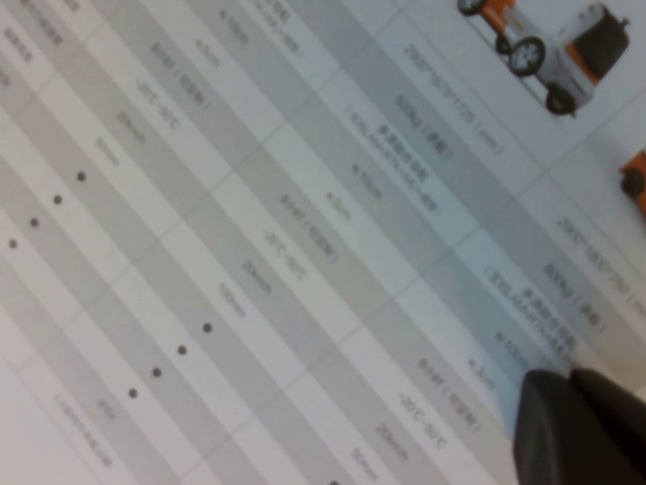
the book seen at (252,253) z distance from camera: 136 mm
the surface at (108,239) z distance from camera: 142 mm
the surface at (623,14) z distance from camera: 121 mm
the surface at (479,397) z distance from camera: 128 mm
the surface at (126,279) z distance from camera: 142 mm
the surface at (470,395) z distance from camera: 128 mm
